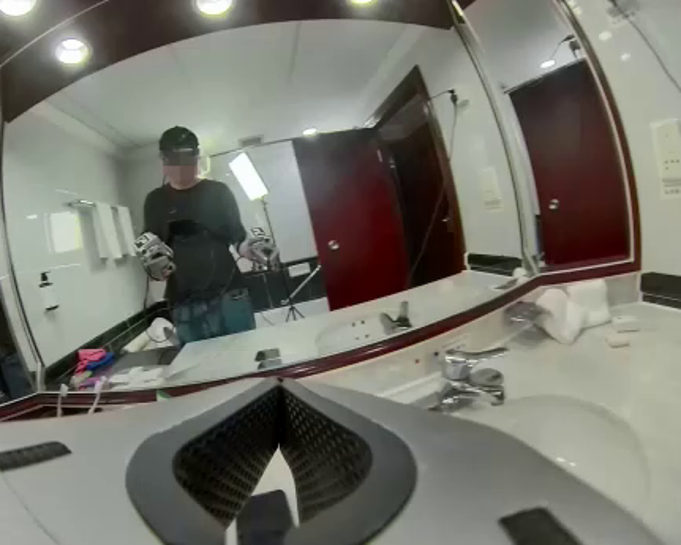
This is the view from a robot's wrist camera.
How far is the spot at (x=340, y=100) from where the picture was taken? Its depth is about 1601mm.
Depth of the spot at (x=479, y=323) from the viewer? 565mm from the camera.
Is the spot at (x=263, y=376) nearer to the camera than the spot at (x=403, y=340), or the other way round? The spot at (x=263, y=376), I think.
